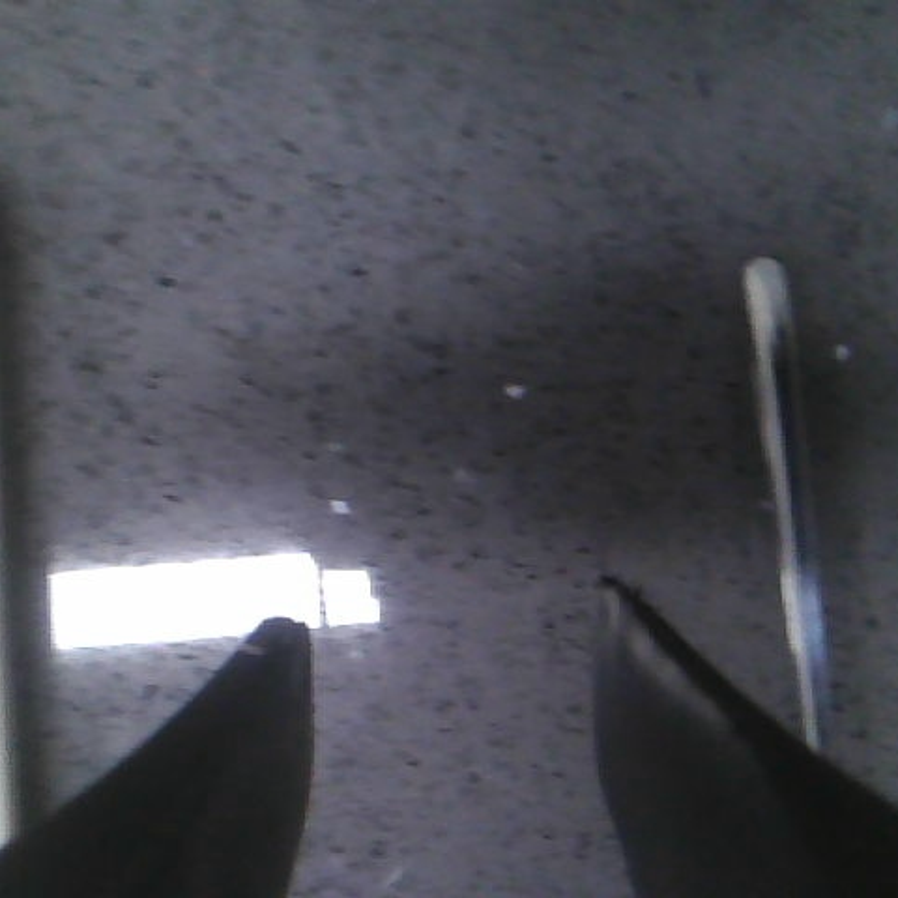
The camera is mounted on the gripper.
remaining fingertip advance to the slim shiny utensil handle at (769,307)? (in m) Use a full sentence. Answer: The forward distance from the fingertips along the gripper's pointing direction to the slim shiny utensil handle at (769,307) is 0.099 m.
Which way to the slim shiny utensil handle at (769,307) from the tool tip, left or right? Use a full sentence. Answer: With respect to the fingers, the slim shiny utensil handle at (769,307) is located on the right.
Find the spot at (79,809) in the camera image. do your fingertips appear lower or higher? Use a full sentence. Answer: In the camera image, the fingertips appear higher than the spot at (79,809).
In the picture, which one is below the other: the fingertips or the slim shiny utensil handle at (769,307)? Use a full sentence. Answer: In the picture, the fingertips are below the slim shiny utensil handle at (769,307).
